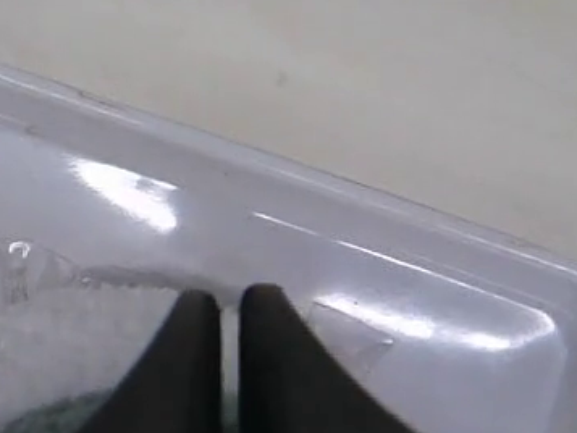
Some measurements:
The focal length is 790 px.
Let me check the distance from the point at column 414, row 380 to the point at column 207, row 25. Report lengths in inches. 5.5 in
I'm checking: the point at column 196, row 2 further than 17 in from the camera? no
How far does the camera sit from the point at column 469, row 299, in inches? 11.1 in
Can you measure the point at column 469, row 299 to the point at column 391, row 269, in inches? 1.1 in
I'm trying to tell which is farther from the camera, the point at column 320, row 365 or the point at column 207, row 25. the point at column 207, row 25
depth of the point at column 414, row 380
Report lengths in inches. 11.1 in
